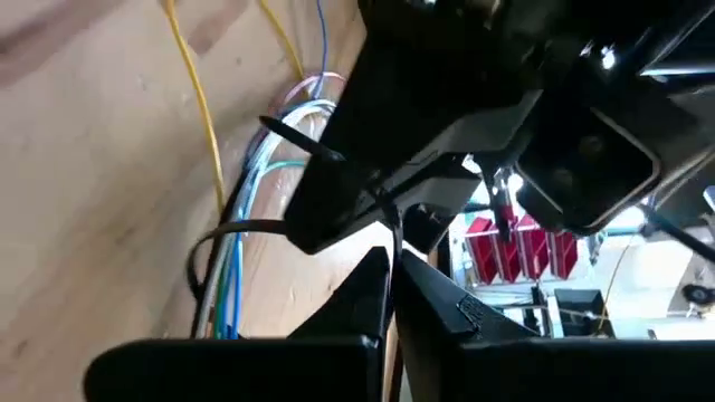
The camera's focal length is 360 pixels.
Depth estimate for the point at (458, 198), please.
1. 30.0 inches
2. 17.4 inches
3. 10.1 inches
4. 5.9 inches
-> 4.
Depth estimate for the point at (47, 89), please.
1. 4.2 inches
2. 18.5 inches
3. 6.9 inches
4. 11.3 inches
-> 1.
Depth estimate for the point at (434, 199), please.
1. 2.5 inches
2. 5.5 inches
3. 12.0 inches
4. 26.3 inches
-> 2.
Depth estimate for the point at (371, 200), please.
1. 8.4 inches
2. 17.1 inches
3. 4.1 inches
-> 3.
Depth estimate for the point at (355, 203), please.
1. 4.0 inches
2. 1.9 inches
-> 1.
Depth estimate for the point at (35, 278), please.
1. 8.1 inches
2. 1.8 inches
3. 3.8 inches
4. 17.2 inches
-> 3.
